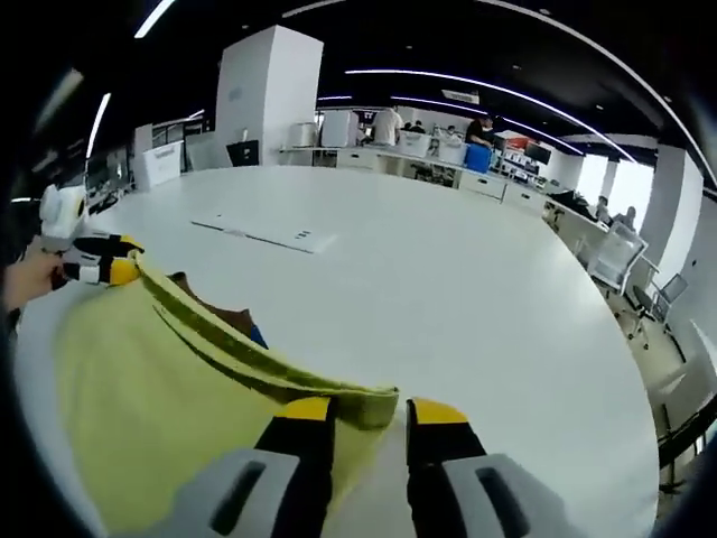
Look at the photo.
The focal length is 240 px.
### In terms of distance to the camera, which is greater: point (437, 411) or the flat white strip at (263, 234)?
The flat white strip at (263, 234).

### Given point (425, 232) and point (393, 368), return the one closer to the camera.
Point (393, 368).

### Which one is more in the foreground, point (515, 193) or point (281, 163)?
Point (515, 193).

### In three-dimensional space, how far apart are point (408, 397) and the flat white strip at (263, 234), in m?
0.273 m.

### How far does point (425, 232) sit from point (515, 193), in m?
1.839 m.

